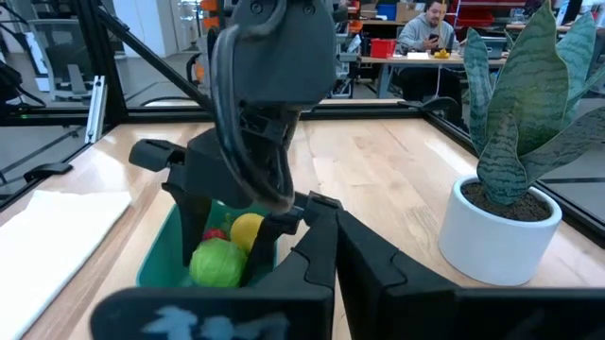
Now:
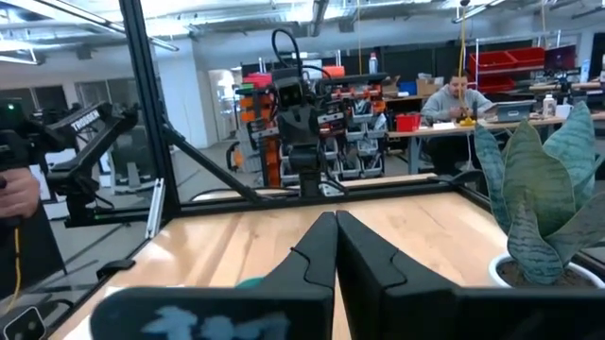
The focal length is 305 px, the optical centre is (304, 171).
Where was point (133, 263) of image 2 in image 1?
[70, 167]
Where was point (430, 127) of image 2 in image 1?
[404, 55]
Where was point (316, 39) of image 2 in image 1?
out of view
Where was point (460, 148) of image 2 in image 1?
[430, 81]
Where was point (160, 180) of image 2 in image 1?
[100, 78]
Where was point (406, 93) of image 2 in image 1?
[385, 17]
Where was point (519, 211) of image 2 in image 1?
[501, 127]
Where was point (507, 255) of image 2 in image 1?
[473, 176]
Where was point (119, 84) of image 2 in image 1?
out of view
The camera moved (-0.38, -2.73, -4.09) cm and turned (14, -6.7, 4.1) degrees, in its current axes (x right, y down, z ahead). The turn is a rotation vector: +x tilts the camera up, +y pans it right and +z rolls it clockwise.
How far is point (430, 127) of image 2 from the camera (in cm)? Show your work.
In image 1: (404, 55)
Lens distortion: small
With the camera's turn undone = (404, 55) rotated by (-14, 6.7, -4.1) degrees = (432, 124)
Parallax in y = 124 − 127 = -3 px, too small to triangulate
Depth ≈ 289.3 cm
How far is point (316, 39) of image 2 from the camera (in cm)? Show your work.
In image 1: out of view, so can't triangulate
Depth ≈ 504.7 cm
